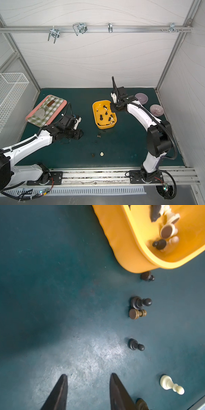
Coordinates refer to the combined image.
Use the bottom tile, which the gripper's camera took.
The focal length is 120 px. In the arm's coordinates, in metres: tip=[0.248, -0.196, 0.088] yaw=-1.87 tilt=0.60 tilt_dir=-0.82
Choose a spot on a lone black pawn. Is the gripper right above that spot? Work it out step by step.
Lone black pawn: pixel (135, 344)
Going straight down, the gripper lands at: (70, 355)
Offset right in the image ≈ 0.101 m
Offset up in the image ≈ 0.009 m
Image right, in the arm's axes = (cos(yaw), sin(yaw)) = (cos(-1.87), sin(-1.87)) = (-0.295, -0.956)
Image up, in the arm's axes = (-sin(yaw), cos(yaw)) = (0.956, -0.295)
Move = offset right × image right + offset up × image up = 0.101 × (-0.295, -0.956) + 0.009 × (0.956, -0.295) = (-0.021, -0.099) m
Target = tip + move = (0.248, -0.196) + (-0.021, -0.099) = (0.227, -0.295) m
Length of the move = √((-0.021)² + (-0.099)²) = 0.101 m
Lined up (within 0.02 m)? 0.101 ≥ 0.02, so no
